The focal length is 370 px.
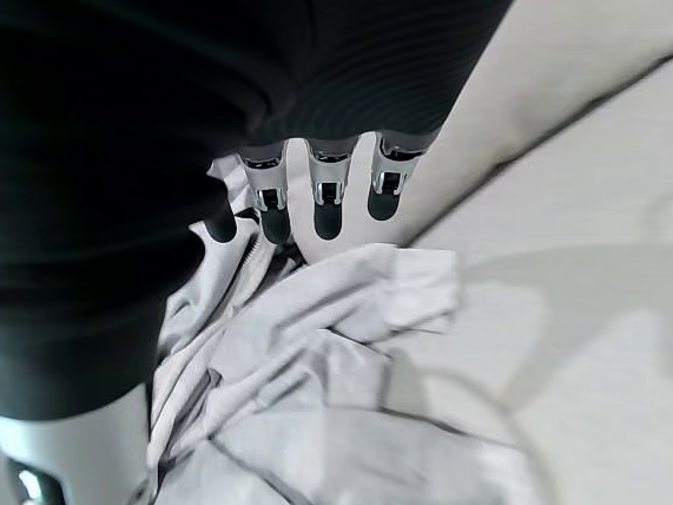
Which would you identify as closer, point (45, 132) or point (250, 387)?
point (45, 132)

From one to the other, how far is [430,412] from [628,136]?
0.843 ft

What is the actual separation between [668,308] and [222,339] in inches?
12.66

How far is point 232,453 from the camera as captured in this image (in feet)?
1.027

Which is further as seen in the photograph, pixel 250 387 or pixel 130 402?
pixel 250 387

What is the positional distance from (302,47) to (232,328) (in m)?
0.308

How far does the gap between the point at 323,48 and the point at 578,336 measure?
0.256 meters

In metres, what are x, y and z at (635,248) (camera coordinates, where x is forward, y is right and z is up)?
(0.260, 0.196, 0.002)

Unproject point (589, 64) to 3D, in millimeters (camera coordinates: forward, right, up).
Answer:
(287, 184, 137)

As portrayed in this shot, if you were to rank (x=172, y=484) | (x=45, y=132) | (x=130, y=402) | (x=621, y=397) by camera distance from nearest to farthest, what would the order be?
(x=45, y=132) < (x=130, y=402) < (x=621, y=397) < (x=172, y=484)

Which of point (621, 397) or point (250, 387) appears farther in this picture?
point (250, 387)

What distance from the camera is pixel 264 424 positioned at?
314 mm

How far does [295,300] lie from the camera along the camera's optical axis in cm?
33.1

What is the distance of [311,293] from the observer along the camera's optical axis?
1.084 feet

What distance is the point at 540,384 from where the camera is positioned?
9.52 inches

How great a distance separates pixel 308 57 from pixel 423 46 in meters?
0.021

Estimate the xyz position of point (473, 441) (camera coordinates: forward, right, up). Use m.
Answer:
(0.239, 0.086, -0.119)

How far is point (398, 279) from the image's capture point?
330 millimetres

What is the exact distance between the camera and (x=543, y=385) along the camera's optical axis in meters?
0.241

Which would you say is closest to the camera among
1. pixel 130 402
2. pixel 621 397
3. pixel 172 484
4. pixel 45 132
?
pixel 45 132

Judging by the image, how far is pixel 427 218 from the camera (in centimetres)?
33.8

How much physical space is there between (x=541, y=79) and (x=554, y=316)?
171 mm

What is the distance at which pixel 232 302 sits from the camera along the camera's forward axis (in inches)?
13.56
